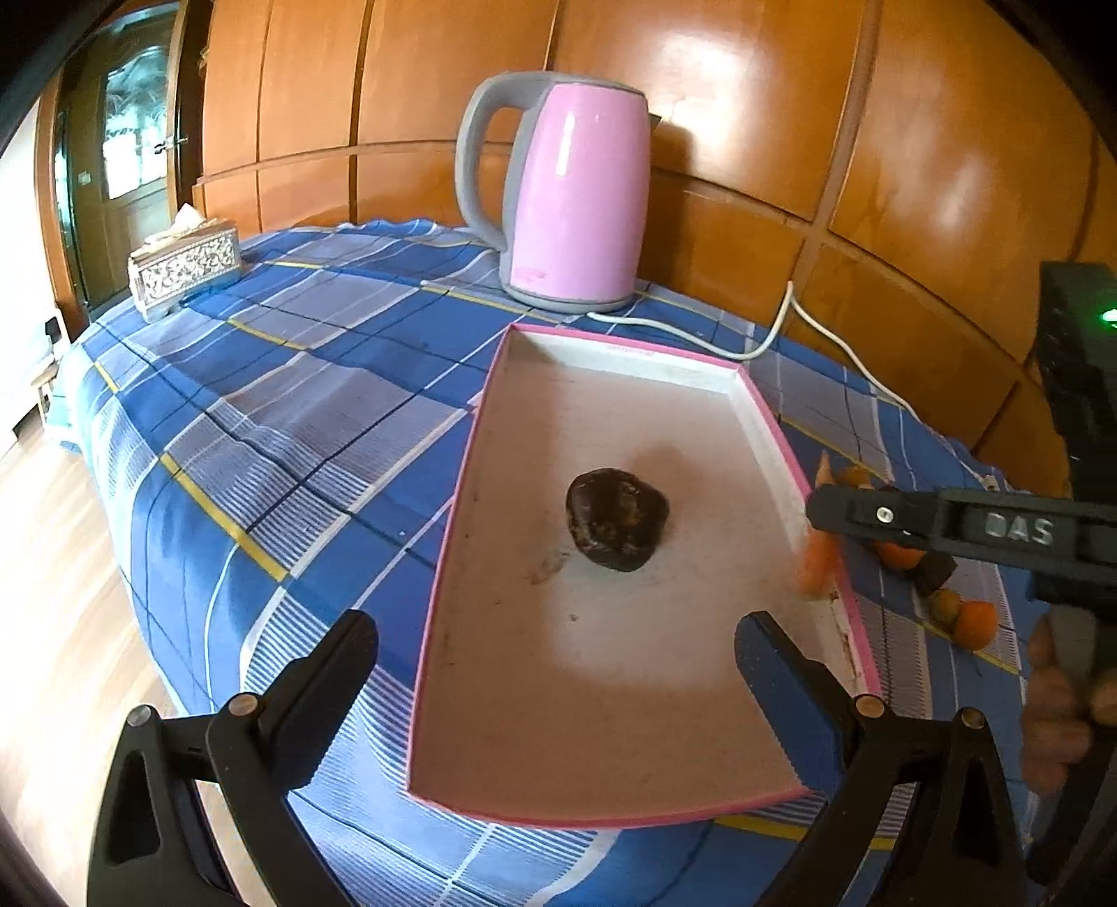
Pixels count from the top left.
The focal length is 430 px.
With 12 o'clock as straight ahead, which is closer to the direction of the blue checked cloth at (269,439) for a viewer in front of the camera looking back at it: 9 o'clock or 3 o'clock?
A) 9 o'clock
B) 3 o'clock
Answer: B) 3 o'clock
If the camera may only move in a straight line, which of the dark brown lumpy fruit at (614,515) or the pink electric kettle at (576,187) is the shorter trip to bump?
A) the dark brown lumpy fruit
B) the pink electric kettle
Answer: A) the dark brown lumpy fruit
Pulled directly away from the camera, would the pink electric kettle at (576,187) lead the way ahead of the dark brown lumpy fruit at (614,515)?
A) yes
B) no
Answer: A) yes
